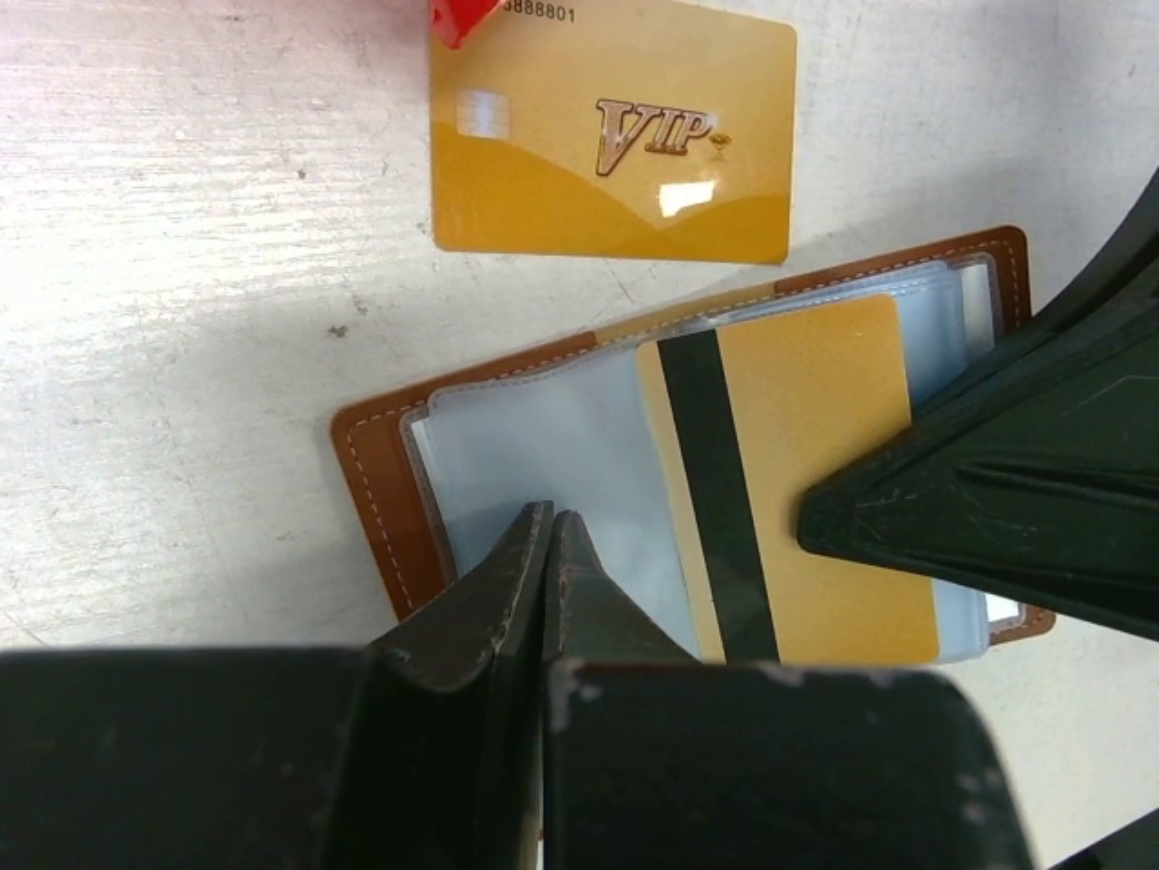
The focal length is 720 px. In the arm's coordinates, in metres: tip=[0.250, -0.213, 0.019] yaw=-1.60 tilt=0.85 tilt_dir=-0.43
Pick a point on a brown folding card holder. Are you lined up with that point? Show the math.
Brown folding card holder: at (404, 539)
Spot straight below the gripper: (539, 517)
Offset right in the picture ≈ -0.030 m
Offset up in the picture ≈ -0.002 m
Picture right, in the arm's axes = (cos(yaw), sin(yaw)) = (cos(-1.60), sin(-1.60)) = (-0.029, -1.000)
Picture up, in the arm's axes = (-sin(yaw), cos(yaw)) = (1.000, -0.029)
Move = offset right × picture right + offset up × picture up = -0.030 × (-0.029, -1.000) + (-0.002) × (1.000, -0.029) = (-0.001, 0.030) m
New position = tip + move = (0.250, -0.213) + (-0.001, 0.030) = (0.249, -0.183) m
Length of the move = √((-0.001)² + 0.030²) = 0.030 m
Lined up (within 0.02 m)? 0.030 ≥ 0.02, so no
